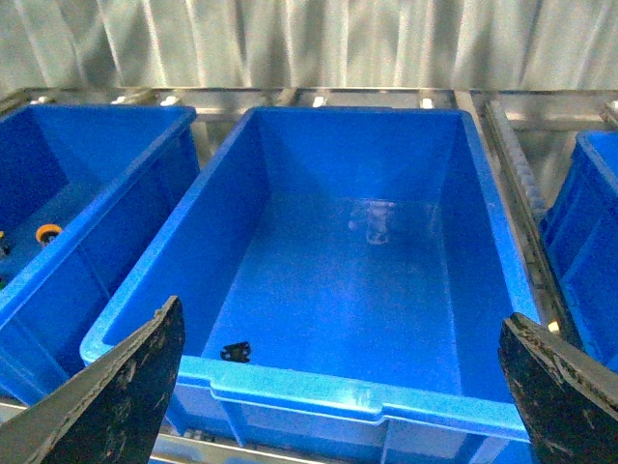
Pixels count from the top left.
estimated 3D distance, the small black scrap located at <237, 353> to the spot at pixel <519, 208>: 498 mm.
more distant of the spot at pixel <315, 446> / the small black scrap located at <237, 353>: The small black scrap located at <237, 353>.
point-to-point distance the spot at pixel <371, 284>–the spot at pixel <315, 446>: 259 mm.
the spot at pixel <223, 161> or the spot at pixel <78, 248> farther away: The spot at pixel <223, 161>.
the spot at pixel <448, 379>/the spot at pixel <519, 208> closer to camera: The spot at pixel <448, 379>.
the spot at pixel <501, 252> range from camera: 366 mm.
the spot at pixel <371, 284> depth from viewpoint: 571 mm.
